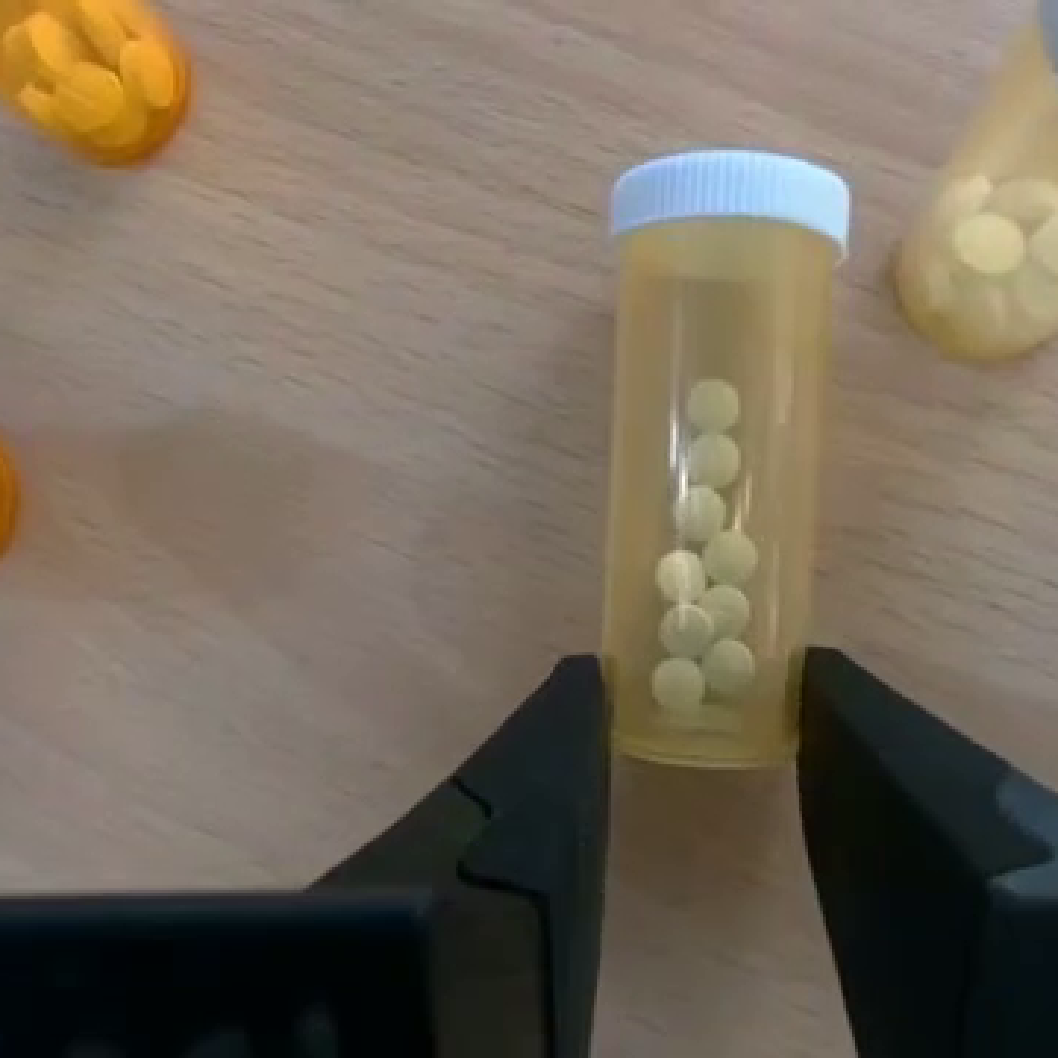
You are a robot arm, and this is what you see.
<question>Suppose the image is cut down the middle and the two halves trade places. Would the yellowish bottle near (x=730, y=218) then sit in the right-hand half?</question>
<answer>no</answer>
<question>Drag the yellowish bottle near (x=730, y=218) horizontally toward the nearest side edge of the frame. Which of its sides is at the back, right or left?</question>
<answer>left</answer>
